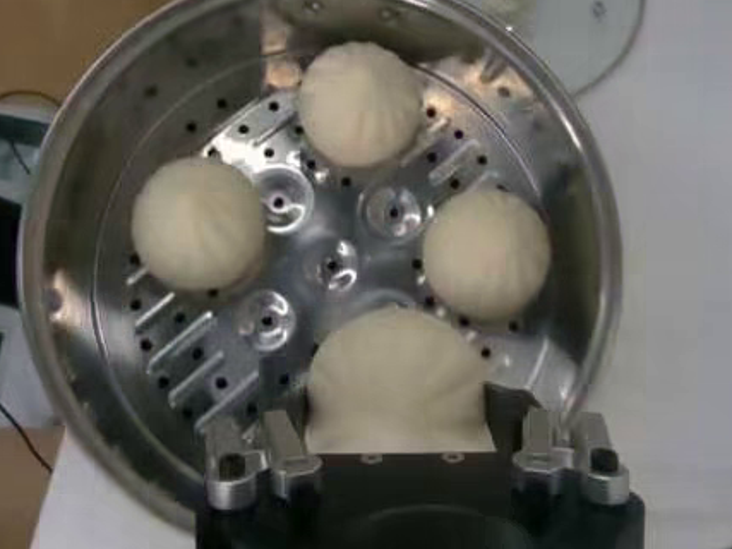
Input: Say the depth of the surface at [350, 66].
Output: About 323 mm.
Input: Say the depth of the surface at [336, 314].
Output: About 339 mm.
Input: Say the depth of the surface at [72, 455].
Output: About 459 mm.
